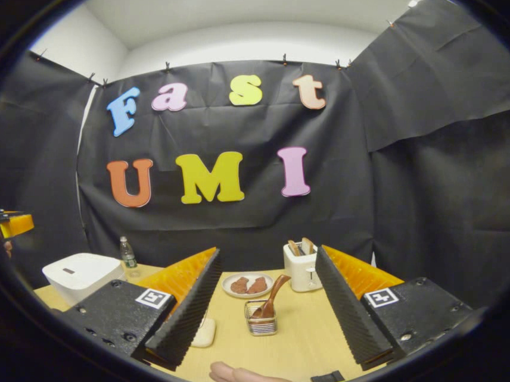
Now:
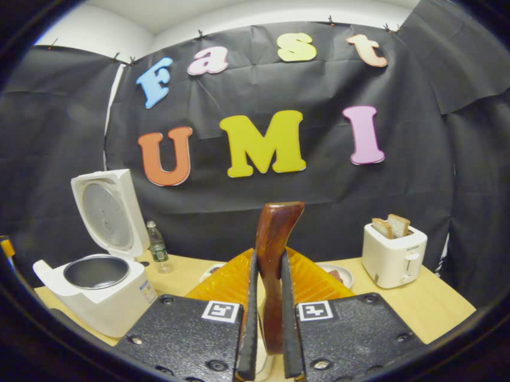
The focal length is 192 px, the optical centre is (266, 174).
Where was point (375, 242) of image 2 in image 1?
[287, 258]
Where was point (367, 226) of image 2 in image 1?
[285, 246]
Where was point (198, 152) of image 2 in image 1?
[157, 181]
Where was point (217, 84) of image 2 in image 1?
[174, 123]
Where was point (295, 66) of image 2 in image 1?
[241, 110]
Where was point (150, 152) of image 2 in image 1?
[117, 177]
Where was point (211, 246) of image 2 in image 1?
[168, 258]
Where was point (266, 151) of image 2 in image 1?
[212, 184]
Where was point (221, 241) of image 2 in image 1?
[176, 254]
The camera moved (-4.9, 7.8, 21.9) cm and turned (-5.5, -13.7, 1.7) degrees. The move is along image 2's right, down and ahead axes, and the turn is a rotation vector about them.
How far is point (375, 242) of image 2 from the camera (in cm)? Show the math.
Same point in image 1: (287, 258)
Lens distortion: too large to triangulate
Estimated depth ≈ 43.2 cm
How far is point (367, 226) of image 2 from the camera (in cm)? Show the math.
Same point in image 1: (285, 246)
Lens distortion: too large to triangulate
Estimated depth ≈ 52.1 cm
